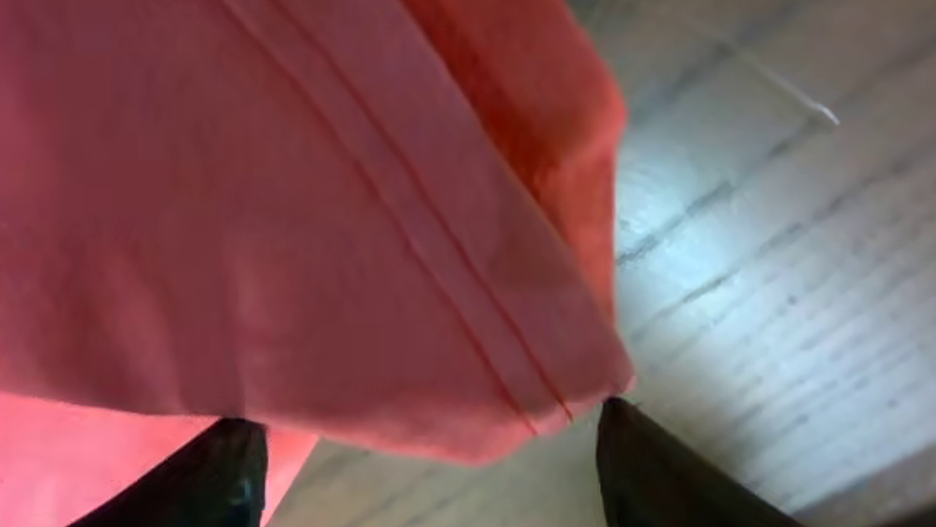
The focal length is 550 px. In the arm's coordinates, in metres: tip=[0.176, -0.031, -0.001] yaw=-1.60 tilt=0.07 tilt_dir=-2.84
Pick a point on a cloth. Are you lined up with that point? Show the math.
Cloth: at (255, 148)
Going straight down, the gripper lands at: (425, 385)
Gap right in the image ≈ -0.024 m
Gap up in the image ≈ 0.051 m
Image right, in the arm's axes = (cos(yaw), sin(yaw)) = (cos(-1.60), sin(-1.60)) = (-0.029, -1.000)
Image up, in the arm's axes = (-sin(yaw), cos(yaw)) = (1.000, -0.029)
Move = gap right × image right + gap up × image up = -0.024 × (-0.029, -1.000) + 0.051 × (1.000, -0.029) = (0.052, 0.023) m
New position = tip + move = (0.176, -0.031) + (0.052, 0.023) = (0.228, -0.008) m
Length of the move = √(0.052² + 0.023²) = 0.057 m
Lined up (within 0.02 m)? 0.057 ≥ 0.02, so no
